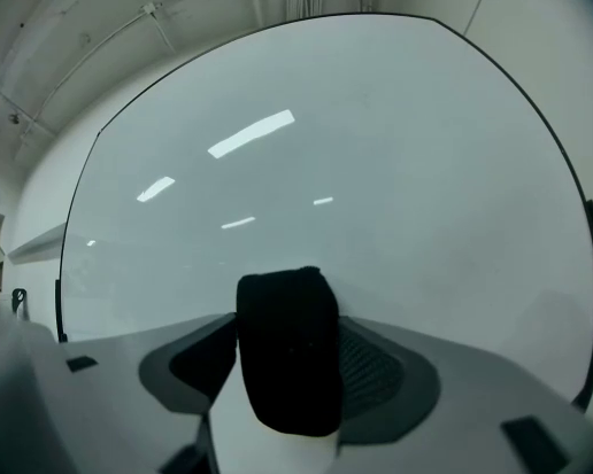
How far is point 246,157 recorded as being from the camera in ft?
0.540

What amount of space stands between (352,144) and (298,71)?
0.157 metres

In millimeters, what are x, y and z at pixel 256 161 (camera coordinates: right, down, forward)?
(-39, -76, 161)

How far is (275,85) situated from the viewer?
184mm

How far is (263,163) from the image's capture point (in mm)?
158

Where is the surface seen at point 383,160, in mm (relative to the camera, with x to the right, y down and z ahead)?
(77, -66, 136)

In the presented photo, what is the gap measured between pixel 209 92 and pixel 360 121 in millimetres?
251

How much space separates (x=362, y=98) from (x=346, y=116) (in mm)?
38

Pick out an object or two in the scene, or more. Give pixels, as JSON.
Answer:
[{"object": "eraser", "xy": [286, 349]}]

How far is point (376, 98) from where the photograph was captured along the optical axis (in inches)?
5.94

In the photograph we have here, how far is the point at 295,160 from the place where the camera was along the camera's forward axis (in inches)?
5.96

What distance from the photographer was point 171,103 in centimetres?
23.7

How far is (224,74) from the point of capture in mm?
221

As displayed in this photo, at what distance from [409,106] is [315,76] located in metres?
0.124

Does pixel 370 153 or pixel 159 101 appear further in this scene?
pixel 159 101

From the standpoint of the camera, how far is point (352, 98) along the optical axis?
0.156 m
